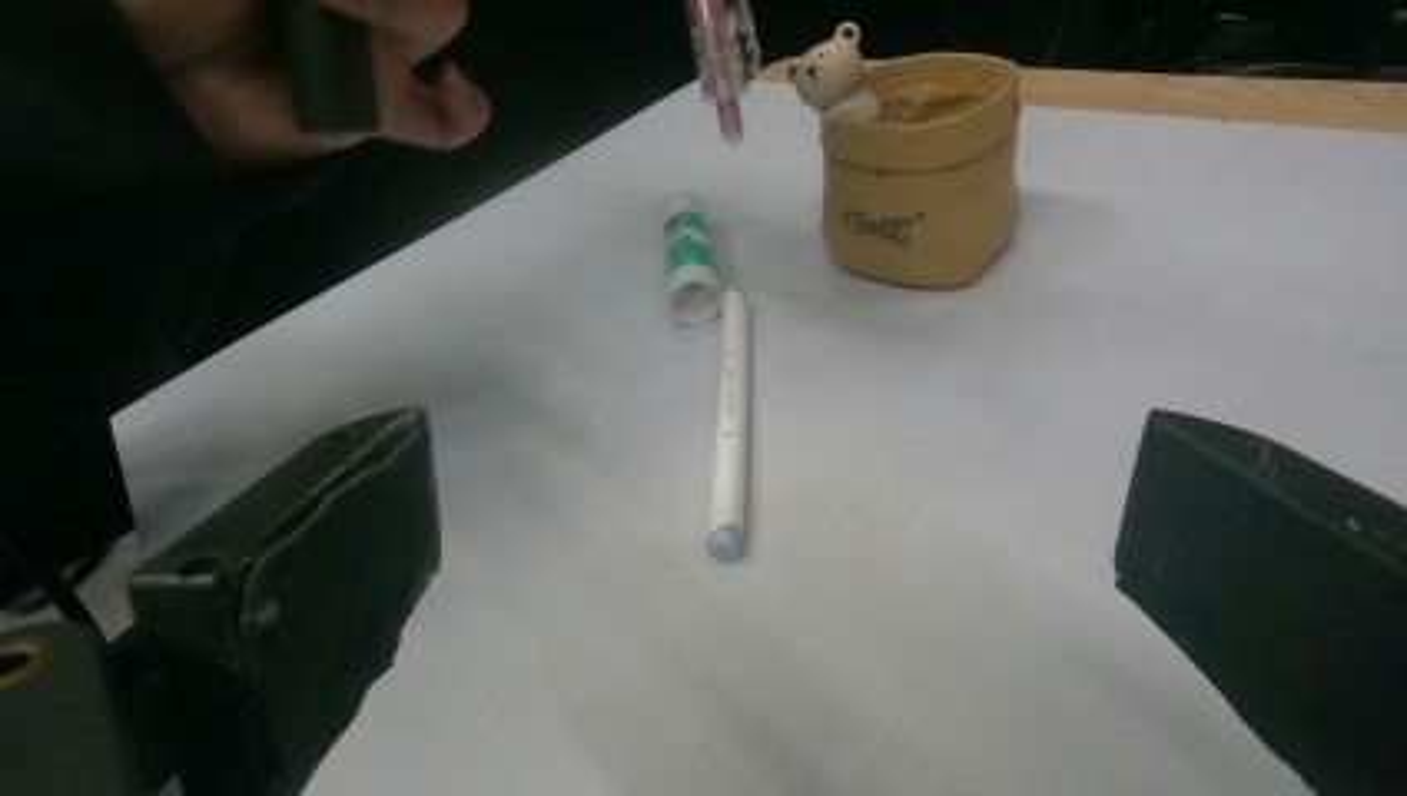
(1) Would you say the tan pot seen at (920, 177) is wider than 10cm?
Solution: no
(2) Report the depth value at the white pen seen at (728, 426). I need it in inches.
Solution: 10.6
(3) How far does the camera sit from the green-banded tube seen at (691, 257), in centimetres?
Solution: 34.2
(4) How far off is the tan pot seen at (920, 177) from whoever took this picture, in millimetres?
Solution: 277
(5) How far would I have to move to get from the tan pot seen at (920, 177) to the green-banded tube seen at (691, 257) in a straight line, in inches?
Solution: 4.4
